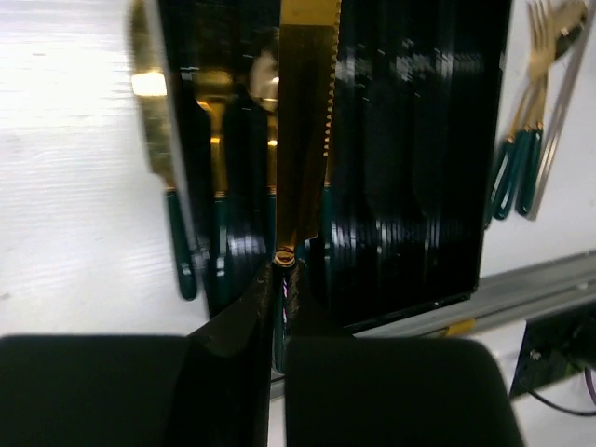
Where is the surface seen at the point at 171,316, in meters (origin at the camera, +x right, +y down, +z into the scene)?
(-0.094, 0.066, 0.271)

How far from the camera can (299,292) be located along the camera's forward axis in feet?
0.352

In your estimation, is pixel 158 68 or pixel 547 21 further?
pixel 547 21

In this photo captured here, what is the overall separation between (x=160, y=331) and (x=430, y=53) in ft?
0.929

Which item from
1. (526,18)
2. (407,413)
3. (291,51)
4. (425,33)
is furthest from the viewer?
(526,18)

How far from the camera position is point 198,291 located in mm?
265

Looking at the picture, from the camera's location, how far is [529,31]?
30.0 cm

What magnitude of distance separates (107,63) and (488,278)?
38.2 centimetres

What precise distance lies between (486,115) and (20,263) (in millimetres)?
338

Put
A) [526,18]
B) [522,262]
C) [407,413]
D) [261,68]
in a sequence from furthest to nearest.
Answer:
1. [522,262]
2. [526,18]
3. [261,68]
4. [407,413]

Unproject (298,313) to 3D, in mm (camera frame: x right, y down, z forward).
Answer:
(0, 22, 92)

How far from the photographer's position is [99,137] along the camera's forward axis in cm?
21.9

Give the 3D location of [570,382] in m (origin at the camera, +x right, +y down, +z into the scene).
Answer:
(0.375, 0.214, 0.499)

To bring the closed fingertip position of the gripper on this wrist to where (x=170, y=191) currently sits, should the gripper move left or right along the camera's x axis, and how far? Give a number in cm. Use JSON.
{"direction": "left", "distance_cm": 7.8}

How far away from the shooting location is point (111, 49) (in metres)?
0.207

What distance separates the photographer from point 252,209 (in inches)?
10.09

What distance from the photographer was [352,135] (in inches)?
10.41

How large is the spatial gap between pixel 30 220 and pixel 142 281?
7.7cm

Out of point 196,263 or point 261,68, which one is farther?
point 196,263

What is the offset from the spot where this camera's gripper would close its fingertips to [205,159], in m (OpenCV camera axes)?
(-0.054, -0.061, 0.089)

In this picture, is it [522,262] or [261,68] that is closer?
[261,68]

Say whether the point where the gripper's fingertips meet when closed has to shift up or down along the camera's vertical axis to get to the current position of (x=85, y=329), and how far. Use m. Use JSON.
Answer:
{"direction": "down", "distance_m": 0.054}

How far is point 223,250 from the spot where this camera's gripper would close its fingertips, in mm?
118

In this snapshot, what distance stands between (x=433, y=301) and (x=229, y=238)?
16.8 cm

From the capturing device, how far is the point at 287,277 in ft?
0.405

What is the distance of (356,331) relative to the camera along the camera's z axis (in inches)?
10.72

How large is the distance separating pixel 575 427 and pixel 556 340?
214mm
